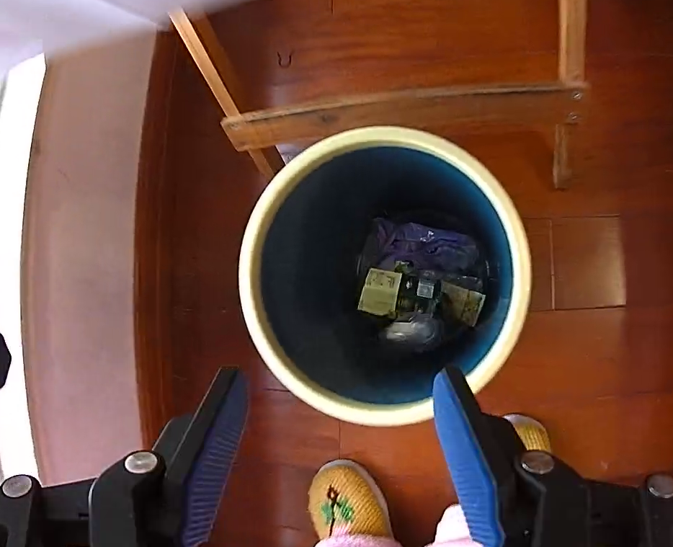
> Where along the depth axis is the spot at (198, 434), counting from the camera? No need to be exact.
10 cm.
> Where along the depth axis is the spot at (192, 96), counting from the camera? No need to be exact.
73 cm.
> Where along the depth axis is the spot at (533, 528), counting from the camera? No need to be exact.
6 cm.
> Where along the depth axis is the spot at (532, 218), counting from the camera? No need to be exact.
55 cm.
